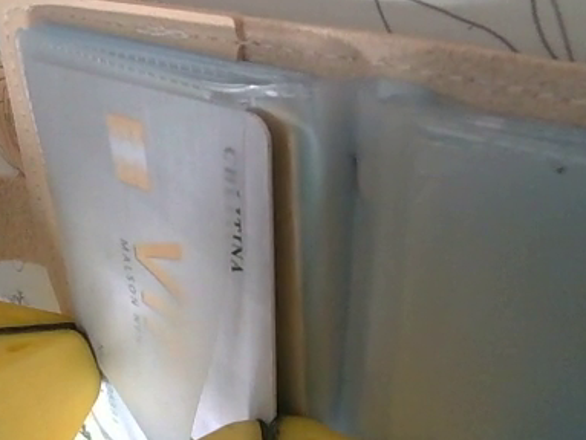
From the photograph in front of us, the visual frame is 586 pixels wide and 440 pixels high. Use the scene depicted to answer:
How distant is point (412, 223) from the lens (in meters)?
0.069

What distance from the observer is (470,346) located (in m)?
0.070

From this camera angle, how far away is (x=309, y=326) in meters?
0.083

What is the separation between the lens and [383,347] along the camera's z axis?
7.8 cm

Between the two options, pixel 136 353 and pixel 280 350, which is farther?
pixel 136 353

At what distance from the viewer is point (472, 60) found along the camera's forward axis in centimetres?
6.2

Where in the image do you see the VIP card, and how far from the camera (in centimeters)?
[161, 254], 9.5 centimeters

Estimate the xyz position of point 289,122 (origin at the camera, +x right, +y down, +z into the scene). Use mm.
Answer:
(0, -12, 71)

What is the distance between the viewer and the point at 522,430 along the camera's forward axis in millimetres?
70

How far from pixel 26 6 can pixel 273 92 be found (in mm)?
59

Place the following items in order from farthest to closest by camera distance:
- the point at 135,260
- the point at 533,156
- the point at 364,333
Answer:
the point at 135,260 > the point at 364,333 > the point at 533,156

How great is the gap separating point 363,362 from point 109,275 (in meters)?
0.053

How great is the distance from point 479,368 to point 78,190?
74 mm

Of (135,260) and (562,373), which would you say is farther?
(135,260)

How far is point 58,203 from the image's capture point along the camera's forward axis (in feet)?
0.372

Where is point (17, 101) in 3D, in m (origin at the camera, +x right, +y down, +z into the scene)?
(-0.053, -0.023, 0.112)

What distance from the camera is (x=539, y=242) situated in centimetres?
6.2
